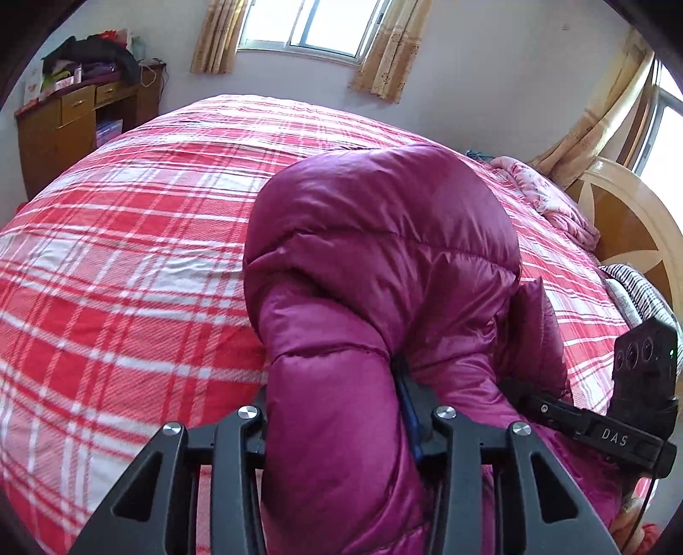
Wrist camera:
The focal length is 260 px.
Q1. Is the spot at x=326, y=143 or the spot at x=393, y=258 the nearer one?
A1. spot at x=393, y=258

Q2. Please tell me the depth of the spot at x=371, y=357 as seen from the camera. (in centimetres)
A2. 9.3

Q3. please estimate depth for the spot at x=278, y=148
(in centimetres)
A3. 40.6

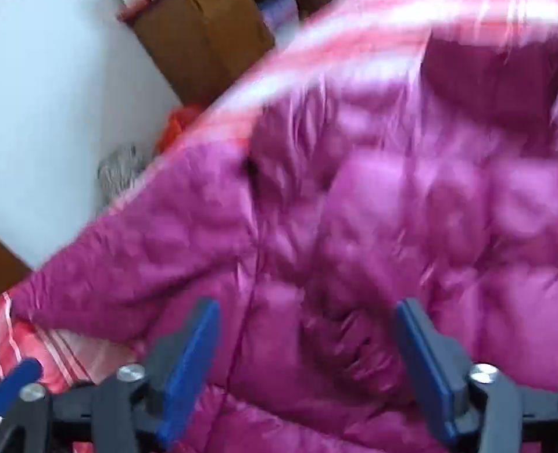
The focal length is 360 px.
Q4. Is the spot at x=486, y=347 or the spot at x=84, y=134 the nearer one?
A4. spot at x=486, y=347

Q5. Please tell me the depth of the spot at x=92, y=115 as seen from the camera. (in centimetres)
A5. 151.0

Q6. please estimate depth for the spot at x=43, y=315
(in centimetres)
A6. 28.4

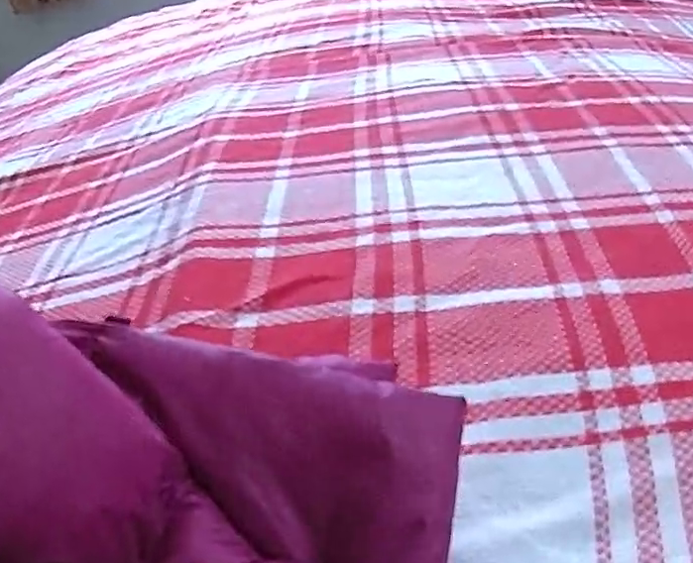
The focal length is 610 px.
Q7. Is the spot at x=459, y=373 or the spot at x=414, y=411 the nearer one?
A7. spot at x=414, y=411

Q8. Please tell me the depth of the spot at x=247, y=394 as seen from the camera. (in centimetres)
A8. 11.9

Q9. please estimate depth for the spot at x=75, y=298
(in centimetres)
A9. 23.8

